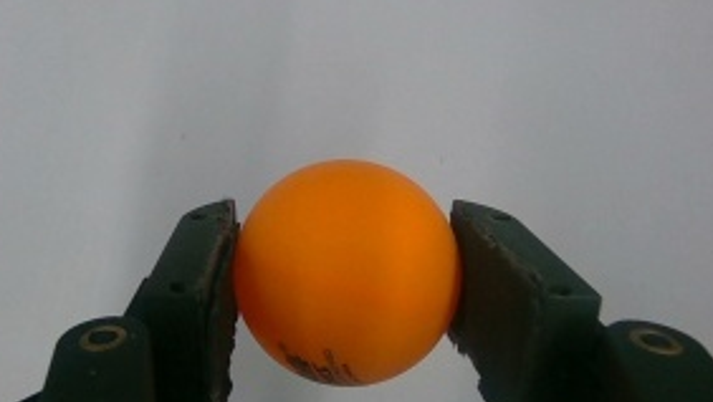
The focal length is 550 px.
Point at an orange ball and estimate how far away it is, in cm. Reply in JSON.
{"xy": [345, 266], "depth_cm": 7.5}
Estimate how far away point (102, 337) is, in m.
0.067
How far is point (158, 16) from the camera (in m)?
0.299
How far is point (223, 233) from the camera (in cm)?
8.6
